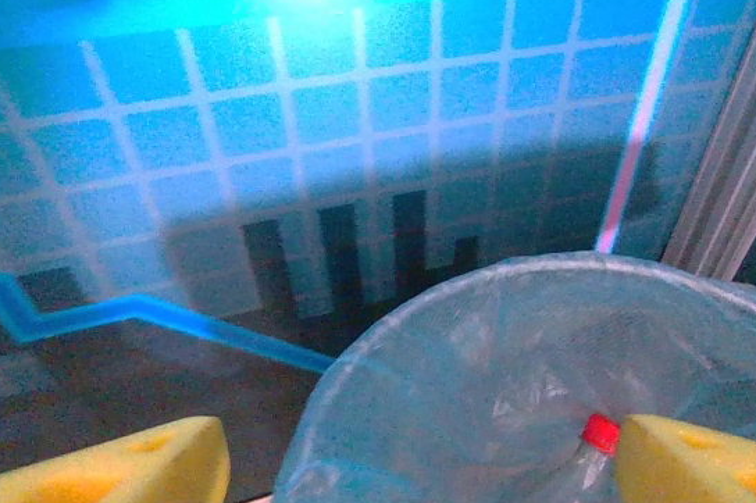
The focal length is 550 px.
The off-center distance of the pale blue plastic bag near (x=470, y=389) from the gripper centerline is 28 millimetres to the right.
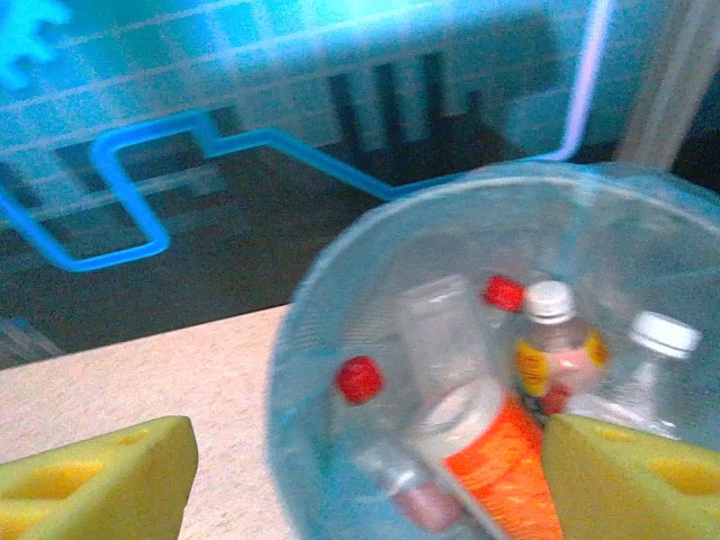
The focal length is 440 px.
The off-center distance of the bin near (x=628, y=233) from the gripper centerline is 164 millimetres to the right.
